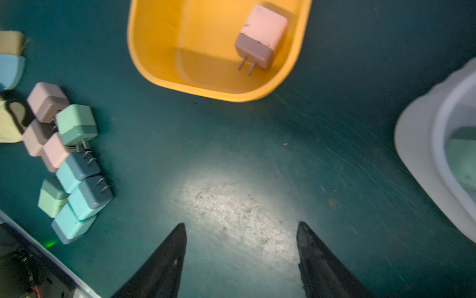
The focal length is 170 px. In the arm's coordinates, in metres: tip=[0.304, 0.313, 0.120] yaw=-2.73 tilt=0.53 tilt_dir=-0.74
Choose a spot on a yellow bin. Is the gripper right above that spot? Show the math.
Yellow bin: at (182, 34)
Going straight down, the gripper lands at: (263, 188)
Error right in the image ≈ -0.106 m
Error up in the image ≈ 0.183 m
Image right, in the arm's axes = (cos(yaw), sin(yaw)) = (cos(-2.73), sin(-2.73)) = (-0.916, -0.400)
Image up, in the arm's axes = (-sin(yaw), cos(yaw)) = (0.400, -0.916)
Move = error right × image right + error up × image up = -0.106 × (-0.916, -0.400) + 0.183 × (0.400, -0.916) = (0.170, -0.125) m
Target = tip + move = (0.304, 0.313) + (0.170, -0.125) = (0.474, 0.188) m
Length of the move = √(0.170² + (-0.125)²) = 0.211 m
Lined up (within 0.02 m)? 0.211 ≥ 0.02, so no
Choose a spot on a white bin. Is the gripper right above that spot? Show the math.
White bin: at (419, 147)
Going straight down, the gripper lands at: (263, 188)
Error right in the image ≈ 0.126 m
Error up in the image ≈ 0.048 m
Image right, in the arm's axes = (cos(yaw), sin(yaw)) = (cos(-2.73), sin(-2.73)) = (-0.916, -0.400)
Image up, in the arm's axes = (-sin(yaw), cos(yaw)) = (0.400, -0.916)
Move = error right × image right + error up × image up = 0.126 × (-0.916, -0.400) + 0.048 × (0.400, -0.916) = (-0.096, -0.094) m
Target = tip + move = (0.304, 0.313) + (-0.096, -0.094) = (0.208, 0.219) m
Length of the move = √((-0.096)² + (-0.094)²) = 0.134 m
Lined up (within 0.02 m)? 0.134 ≥ 0.02, so no
